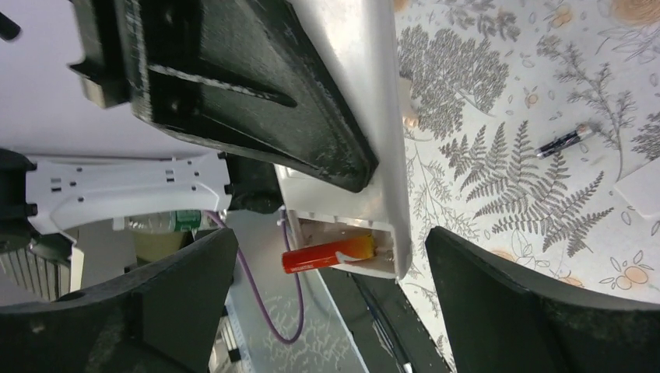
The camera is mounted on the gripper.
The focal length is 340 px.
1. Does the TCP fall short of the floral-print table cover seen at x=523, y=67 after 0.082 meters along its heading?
yes
